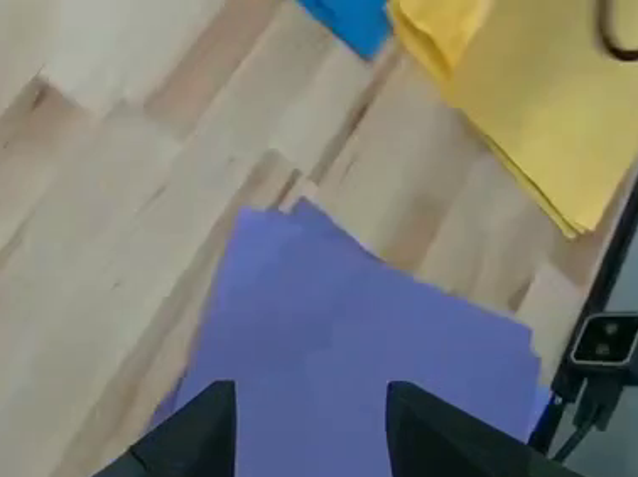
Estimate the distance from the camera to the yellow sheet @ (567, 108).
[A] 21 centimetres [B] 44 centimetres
B
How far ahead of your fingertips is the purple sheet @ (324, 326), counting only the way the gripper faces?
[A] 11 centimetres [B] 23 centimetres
B
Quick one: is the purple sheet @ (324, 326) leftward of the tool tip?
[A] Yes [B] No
B
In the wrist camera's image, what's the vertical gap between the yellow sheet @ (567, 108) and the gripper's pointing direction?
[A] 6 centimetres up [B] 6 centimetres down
A
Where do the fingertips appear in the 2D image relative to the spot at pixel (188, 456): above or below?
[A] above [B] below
A
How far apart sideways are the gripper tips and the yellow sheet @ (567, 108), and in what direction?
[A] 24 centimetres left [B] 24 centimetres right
B
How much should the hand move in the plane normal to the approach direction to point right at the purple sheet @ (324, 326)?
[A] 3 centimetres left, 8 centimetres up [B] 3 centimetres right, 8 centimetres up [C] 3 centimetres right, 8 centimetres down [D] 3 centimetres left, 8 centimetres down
C
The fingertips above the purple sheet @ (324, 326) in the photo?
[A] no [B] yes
A
